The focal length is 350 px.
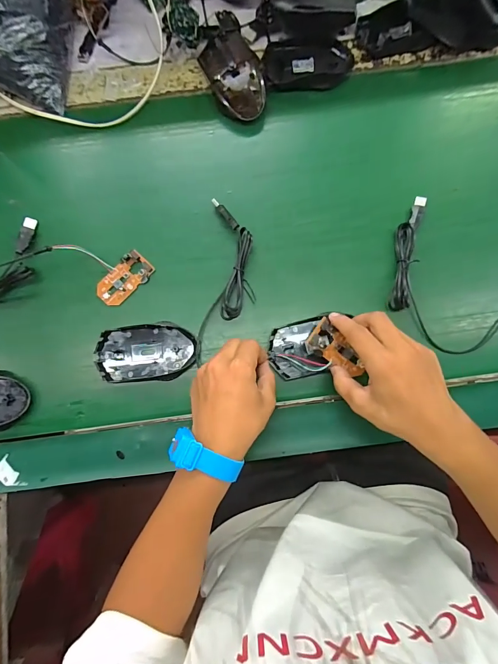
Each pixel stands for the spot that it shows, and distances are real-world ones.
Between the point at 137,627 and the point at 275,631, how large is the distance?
12.2 centimetres

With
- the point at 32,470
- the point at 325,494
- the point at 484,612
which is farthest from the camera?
the point at 325,494

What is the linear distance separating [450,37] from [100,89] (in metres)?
0.454

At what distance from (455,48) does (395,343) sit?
422 millimetres

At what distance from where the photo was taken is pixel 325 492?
0.485 meters

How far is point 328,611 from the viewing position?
301mm

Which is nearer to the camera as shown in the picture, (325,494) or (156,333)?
(156,333)

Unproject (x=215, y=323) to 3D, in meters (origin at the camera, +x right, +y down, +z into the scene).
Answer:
(-0.040, -0.010, 0.409)

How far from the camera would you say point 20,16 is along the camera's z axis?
1.320 feet

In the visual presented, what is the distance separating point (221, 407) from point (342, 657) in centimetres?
20.1

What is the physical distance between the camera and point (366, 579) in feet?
1.117

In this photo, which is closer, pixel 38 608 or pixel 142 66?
pixel 142 66

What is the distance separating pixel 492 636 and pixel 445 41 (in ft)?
2.058

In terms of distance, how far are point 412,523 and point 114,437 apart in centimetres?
41.4

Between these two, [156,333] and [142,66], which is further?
[142,66]

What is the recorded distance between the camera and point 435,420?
30.1 centimetres

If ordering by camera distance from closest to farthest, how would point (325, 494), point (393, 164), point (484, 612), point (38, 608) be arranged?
point (484, 612) < point (393, 164) < point (325, 494) < point (38, 608)

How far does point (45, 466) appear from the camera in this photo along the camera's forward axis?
384mm

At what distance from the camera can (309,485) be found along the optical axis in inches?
20.60

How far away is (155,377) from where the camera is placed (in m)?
0.395

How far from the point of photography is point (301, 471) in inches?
21.77

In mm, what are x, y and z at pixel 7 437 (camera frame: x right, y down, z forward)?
(-266, 116, 385)

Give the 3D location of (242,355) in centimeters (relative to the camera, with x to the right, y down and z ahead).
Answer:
(-0.6, 2.2, 32.4)
